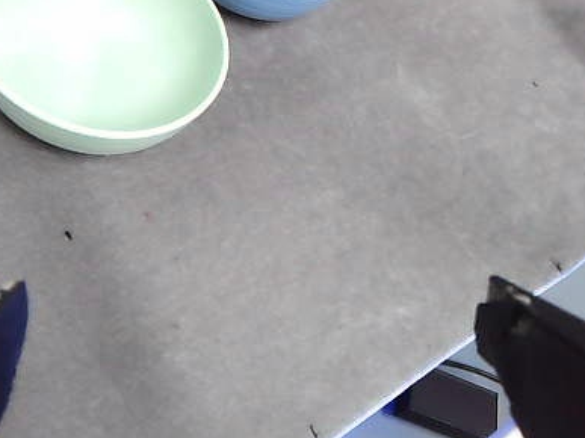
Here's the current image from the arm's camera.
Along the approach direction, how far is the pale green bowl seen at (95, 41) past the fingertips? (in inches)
That'd be 11.5 inches.
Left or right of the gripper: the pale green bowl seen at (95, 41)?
Left, that's it.
